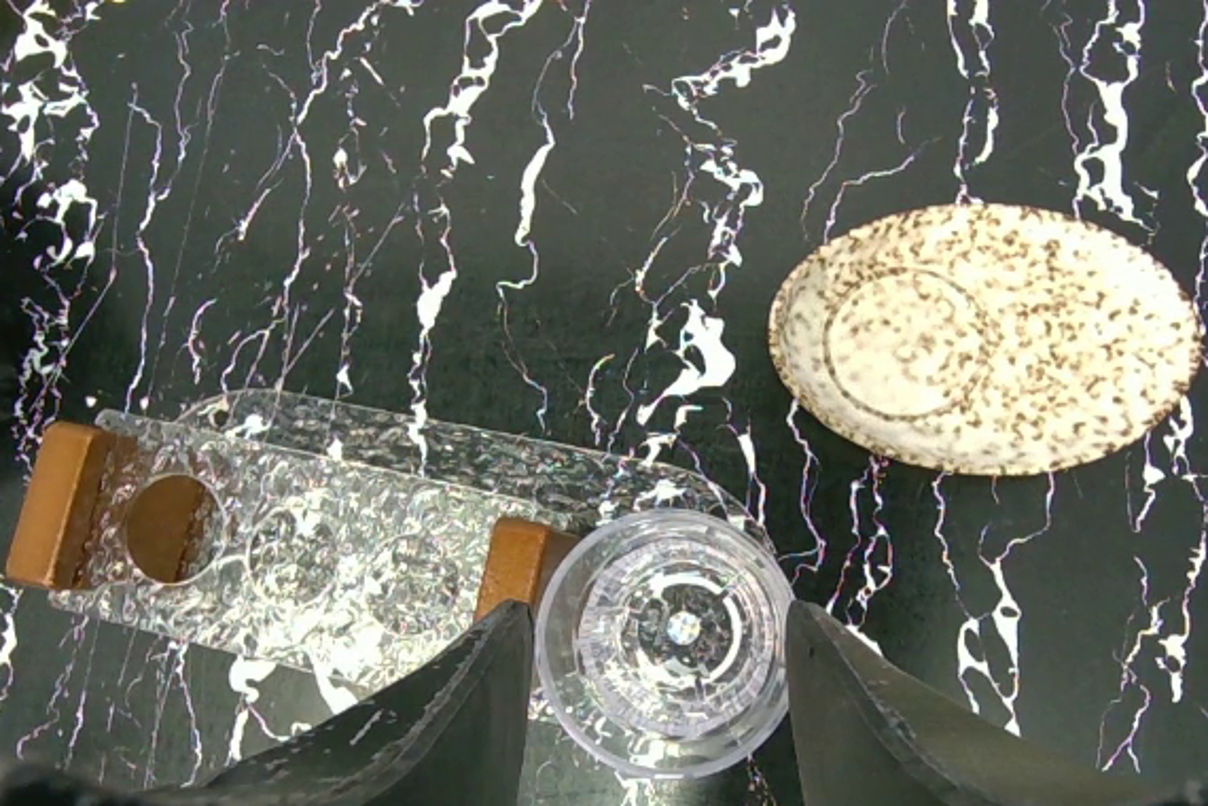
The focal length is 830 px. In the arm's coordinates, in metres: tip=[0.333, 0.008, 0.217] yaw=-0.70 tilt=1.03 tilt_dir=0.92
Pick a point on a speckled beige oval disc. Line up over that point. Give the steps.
Speckled beige oval disc: pixel (956, 338)
Spot straight below the gripper: (699, 635)
Gap right in the picture ~ 0.106 m
Gap up in the picture ~ 0.124 m
Picture right, in the arm's axes = (cos(yaw), sin(yaw)) = (cos(-0.70), sin(-0.70)) = (0.765, -0.644)
Picture up, in the arm's axes = (-sin(yaw), cos(yaw)) = (0.644, 0.765)
Move = gap right * picture right + gap up * picture up = 0.106 * (0.765, -0.644) + 0.124 * (0.644, 0.765) = (0.161, 0.027) m
Target = tip + move = (0.333, 0.008) + (0.161, 0.027) = (0.494, 0.035) m
Length of the move = sqrt(0.161**2 + 0.027**2) = 0.163 m
Lined up already (within 0.02 m)? 0.163 >= 0.02, so no
